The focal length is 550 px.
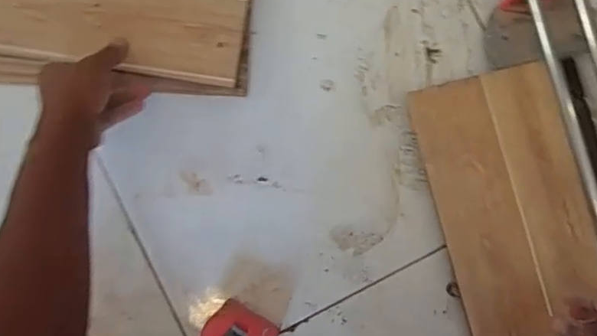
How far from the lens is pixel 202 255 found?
2.149ft

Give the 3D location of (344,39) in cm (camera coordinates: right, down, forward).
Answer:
(5.9, -15.9, 69.0)

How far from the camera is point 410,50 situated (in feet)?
2.26

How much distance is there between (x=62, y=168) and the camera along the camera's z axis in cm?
50.7

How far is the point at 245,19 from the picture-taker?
0.66 metres

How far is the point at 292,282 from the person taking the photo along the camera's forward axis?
647mm

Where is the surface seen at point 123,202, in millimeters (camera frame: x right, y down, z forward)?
(-200, 41, 652)

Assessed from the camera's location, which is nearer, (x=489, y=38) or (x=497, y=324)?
(x=497, y=324)

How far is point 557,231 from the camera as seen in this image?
24.98 inches

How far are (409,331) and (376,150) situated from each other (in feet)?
0.73

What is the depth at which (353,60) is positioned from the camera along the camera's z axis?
27.06 inches

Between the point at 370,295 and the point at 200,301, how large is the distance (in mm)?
200

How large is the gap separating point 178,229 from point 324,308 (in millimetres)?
197

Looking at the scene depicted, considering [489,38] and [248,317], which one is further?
[489,38]

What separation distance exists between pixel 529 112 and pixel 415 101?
143 millimetres

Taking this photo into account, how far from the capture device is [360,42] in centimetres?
68.9

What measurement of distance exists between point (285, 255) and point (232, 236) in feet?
0.22

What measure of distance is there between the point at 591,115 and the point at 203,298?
0.52 meters

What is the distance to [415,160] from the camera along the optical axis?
667 millimetres

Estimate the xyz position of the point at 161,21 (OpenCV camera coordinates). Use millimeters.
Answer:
(-153, -164, 646)
